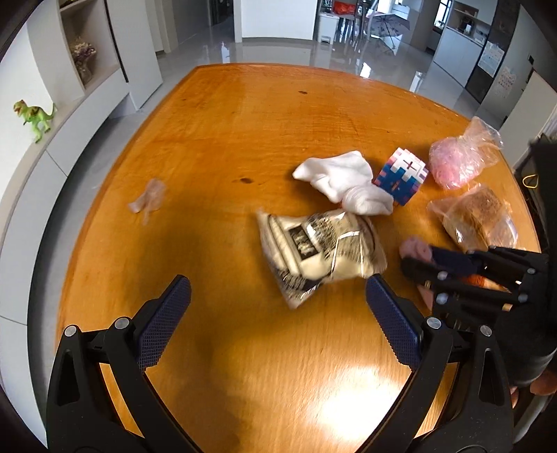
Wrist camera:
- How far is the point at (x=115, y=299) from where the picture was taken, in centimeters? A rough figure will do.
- 13 cm
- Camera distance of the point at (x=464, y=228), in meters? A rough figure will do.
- 0.15 m
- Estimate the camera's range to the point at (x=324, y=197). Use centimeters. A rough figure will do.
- 18 cm
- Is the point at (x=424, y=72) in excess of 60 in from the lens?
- yes
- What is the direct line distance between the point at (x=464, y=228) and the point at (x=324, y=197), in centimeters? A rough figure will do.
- 15 cm
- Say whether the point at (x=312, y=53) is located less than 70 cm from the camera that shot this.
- no
